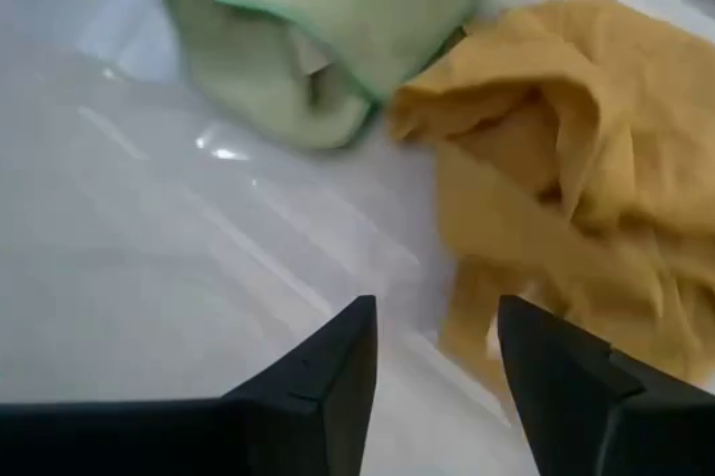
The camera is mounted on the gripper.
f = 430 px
Give the along-axis distance from the fingertip plane to the yellow towel near (x=620, y=139). A rough figure will do. -> about 7cm
To center the gripper on the yellow towel near (x=620, y=139), go left or right? -> right
What's the image-vertical offset of the yellow towel near (x=620, y=139) from the gripper's line in the wrist camera? A rough figure will do. -> up by 3cm
